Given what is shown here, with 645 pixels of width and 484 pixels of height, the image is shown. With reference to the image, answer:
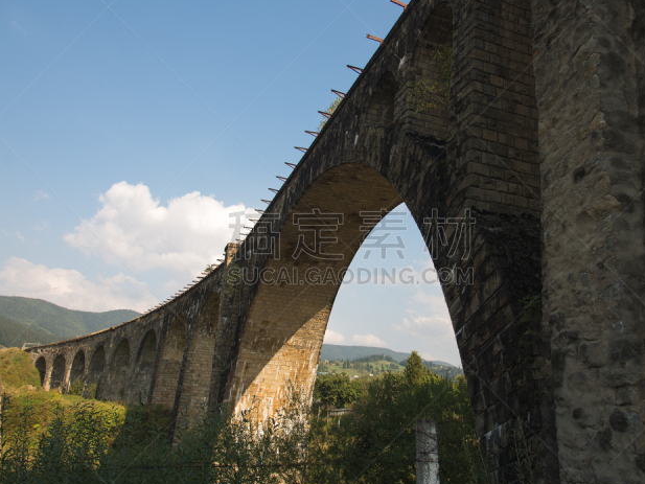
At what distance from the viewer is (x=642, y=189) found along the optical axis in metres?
2.54

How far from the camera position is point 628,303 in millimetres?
2330

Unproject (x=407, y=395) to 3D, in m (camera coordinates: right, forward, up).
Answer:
(1.54, 8.30, -2.80)

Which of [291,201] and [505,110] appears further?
[291,201]

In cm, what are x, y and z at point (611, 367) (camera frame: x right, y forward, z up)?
(150, 231, -65)

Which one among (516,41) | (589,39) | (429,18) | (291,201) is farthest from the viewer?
(291,201)

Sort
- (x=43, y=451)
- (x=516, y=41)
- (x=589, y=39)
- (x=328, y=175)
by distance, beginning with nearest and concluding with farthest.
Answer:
(x=589, y=39) < (x=43, y=451) < (x=516, y=41) < (x=328, y=175)

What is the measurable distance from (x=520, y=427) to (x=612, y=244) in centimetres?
117

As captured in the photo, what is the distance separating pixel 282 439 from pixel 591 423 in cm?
440

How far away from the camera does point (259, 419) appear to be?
1109 cm

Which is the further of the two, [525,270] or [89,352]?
[89,352]

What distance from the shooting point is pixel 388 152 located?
18.4 feet

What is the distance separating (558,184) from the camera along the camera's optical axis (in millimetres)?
2893

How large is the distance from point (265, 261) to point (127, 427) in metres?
6.27

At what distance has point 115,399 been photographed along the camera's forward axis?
23.8 meters

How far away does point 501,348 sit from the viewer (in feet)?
9.91

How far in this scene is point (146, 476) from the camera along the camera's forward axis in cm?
359

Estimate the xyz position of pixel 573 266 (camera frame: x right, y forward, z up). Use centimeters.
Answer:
(148, 265, -14)

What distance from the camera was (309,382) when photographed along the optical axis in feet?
38.3

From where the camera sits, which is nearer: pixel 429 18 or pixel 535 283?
pixel 535 283

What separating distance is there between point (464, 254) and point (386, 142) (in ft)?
8.59

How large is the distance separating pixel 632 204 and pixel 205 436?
394cm

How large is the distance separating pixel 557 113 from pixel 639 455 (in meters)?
2.09
